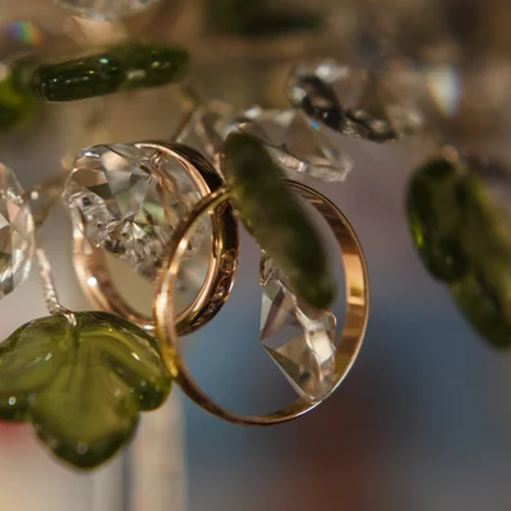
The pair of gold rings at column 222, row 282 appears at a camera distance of 4.0in.
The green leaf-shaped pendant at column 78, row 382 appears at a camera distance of 3.7in.
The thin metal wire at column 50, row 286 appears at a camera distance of 4.3in.
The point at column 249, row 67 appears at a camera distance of 5.9in.
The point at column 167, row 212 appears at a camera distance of 4.0in.
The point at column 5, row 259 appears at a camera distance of 4.1in.
